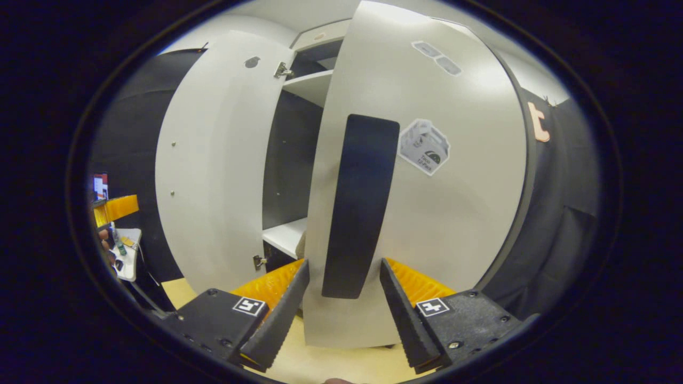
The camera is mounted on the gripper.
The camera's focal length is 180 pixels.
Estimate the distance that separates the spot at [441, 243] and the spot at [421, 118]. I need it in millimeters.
129
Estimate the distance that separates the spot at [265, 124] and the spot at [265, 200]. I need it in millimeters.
213
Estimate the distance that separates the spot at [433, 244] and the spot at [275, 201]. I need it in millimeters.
402
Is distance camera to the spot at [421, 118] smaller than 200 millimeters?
yep
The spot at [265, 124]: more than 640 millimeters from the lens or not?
nope
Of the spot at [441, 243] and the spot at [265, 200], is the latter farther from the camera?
yep
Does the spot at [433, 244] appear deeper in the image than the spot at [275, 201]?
nope
